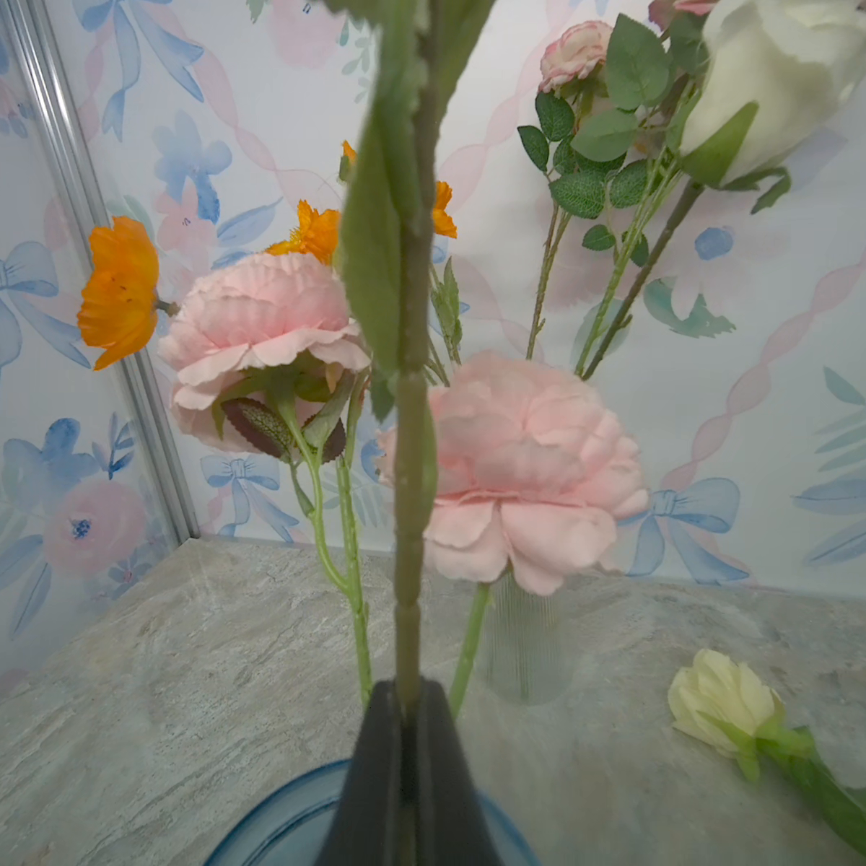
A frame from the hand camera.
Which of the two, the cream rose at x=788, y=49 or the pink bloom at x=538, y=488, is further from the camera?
cream rose
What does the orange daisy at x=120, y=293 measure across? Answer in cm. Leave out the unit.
3.0
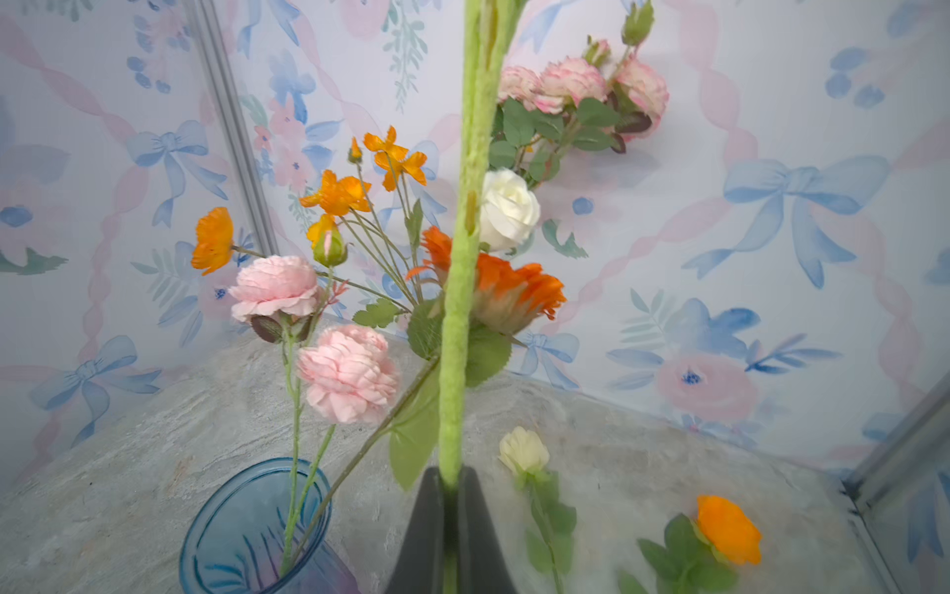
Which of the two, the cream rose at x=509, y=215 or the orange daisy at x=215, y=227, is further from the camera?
orange daisy
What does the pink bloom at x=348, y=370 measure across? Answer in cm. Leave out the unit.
6.4
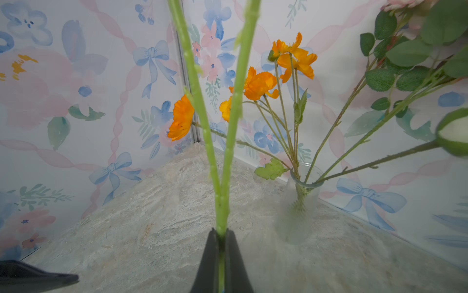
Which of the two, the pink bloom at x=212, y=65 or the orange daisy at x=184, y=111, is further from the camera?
pink bloom
